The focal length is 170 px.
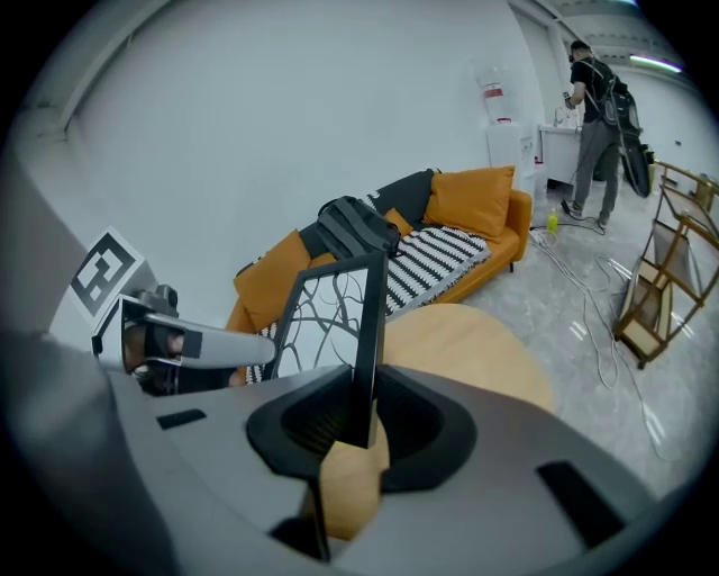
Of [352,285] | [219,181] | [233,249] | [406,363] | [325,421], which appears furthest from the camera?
[233,249]

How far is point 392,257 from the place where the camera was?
2.796 feet

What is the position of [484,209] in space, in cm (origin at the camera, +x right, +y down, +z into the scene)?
(57.0, -35.2, 66.1)

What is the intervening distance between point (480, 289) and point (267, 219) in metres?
1.35

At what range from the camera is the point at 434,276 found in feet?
2.20

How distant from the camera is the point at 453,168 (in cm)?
101.0

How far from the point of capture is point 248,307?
86.3 cm

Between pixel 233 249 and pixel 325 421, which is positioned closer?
pixel 325 421

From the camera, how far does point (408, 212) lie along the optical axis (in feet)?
3.29

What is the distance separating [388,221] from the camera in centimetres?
85.0

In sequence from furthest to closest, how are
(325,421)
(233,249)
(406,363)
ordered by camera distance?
(233,249) > (406,363) > (325,421)

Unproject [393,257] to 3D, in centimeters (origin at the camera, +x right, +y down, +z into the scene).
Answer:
(15.4, -14.1, 85.1)

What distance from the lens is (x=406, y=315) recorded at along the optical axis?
0.50 metres

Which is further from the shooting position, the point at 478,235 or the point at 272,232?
the point at 272,232

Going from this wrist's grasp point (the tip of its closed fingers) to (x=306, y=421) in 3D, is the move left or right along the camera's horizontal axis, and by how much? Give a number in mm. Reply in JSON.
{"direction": "left", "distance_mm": 20}

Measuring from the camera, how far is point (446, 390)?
0.07m

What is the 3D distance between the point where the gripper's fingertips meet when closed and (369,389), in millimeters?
21

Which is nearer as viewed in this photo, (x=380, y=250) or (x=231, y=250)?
(x=380, y=250)

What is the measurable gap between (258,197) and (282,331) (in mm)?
1008

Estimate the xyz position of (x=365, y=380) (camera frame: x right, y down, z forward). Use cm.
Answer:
(0.1, 6.6, 10.8)

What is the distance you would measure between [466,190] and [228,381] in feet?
3.45

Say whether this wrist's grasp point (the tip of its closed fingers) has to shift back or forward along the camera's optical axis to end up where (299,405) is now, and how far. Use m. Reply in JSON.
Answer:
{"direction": "back", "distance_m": 0.045}

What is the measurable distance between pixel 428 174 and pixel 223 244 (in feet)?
4.58

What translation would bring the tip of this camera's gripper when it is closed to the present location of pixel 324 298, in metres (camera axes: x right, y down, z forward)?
(-0.029, -0.040, 0.045)

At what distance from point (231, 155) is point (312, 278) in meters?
1.08

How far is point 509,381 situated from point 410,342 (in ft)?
0.83

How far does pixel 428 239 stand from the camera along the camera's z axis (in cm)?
84.3
